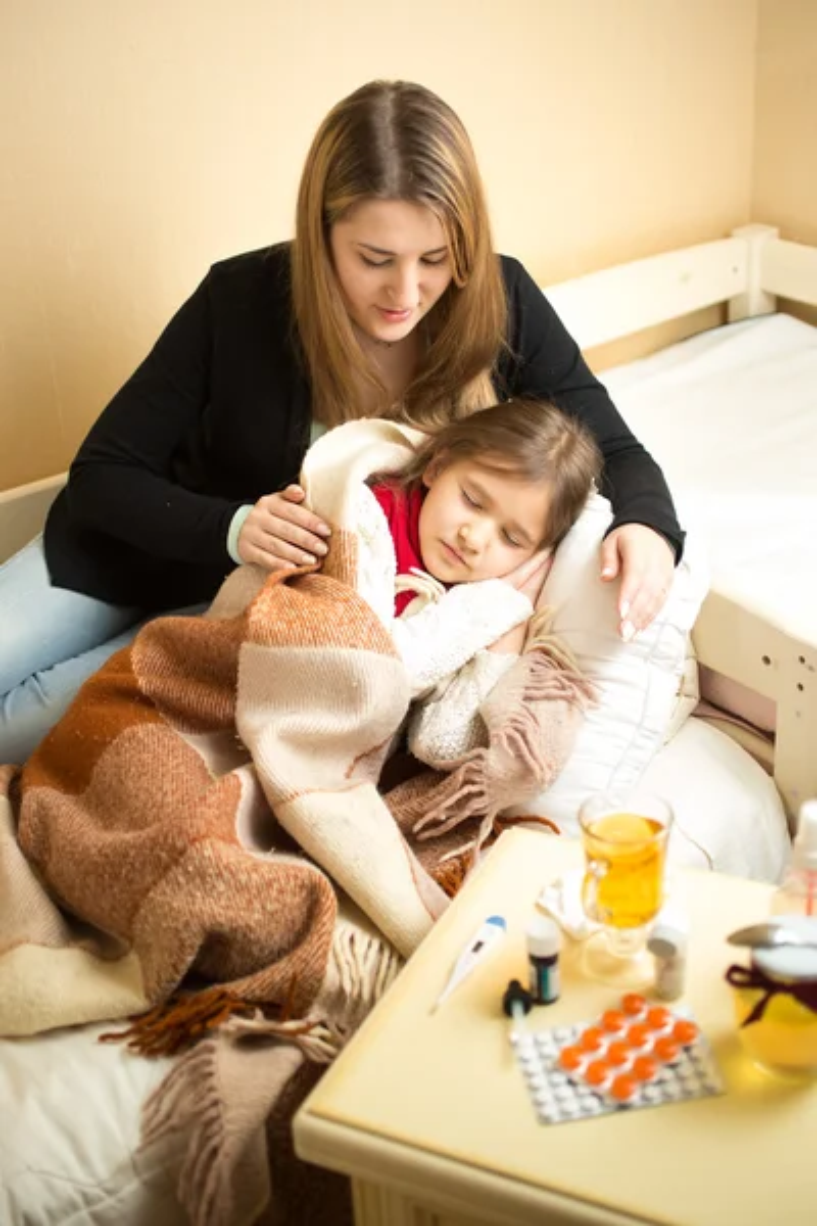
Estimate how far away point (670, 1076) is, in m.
0.92
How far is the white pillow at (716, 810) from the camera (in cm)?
148.9
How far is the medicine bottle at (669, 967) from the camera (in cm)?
97.3
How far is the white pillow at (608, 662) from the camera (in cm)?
145.8
